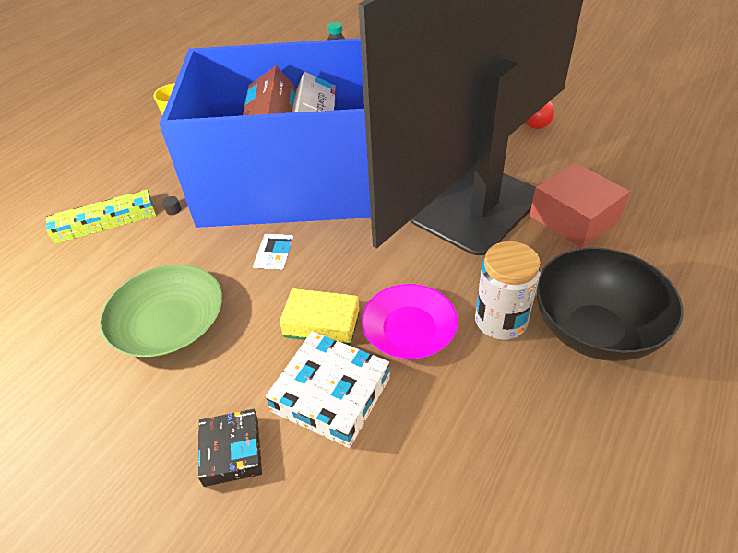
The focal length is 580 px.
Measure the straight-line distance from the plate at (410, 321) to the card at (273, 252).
About 28.6 cm.

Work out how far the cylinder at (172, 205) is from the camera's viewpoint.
It's about 109.3 cm away.

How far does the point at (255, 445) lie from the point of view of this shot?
Around 74.5 cm.

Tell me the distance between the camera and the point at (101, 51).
It's about 160.5 cm away.

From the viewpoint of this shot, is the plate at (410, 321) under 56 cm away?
no

